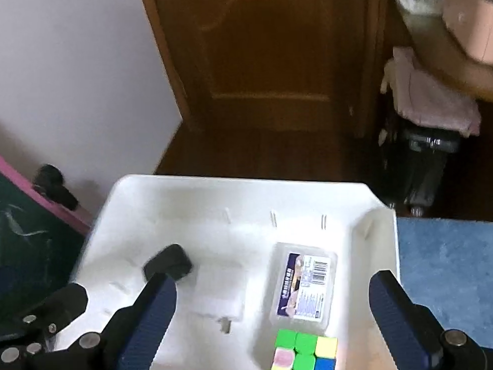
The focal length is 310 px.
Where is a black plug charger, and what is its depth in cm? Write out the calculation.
Location: (169, 262)
Edges: (156, 253), (177, 281)
Apparent size = √((177 − 156)² + (281 − 253)²) = 35 px
Real size ≈ 4.1 cm
Depth = focal length × real size / apparent size = 310 × 4.1 / 35 = 36.3 cm
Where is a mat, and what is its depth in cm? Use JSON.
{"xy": [469, 281], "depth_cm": 30.4}
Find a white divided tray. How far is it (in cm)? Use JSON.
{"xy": [219, 182], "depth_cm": 32.3}
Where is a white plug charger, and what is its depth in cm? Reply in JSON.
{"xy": [219, 290], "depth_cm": 30.8}
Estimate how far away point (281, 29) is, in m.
1.022
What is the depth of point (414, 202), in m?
1.068
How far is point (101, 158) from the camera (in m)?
0.914
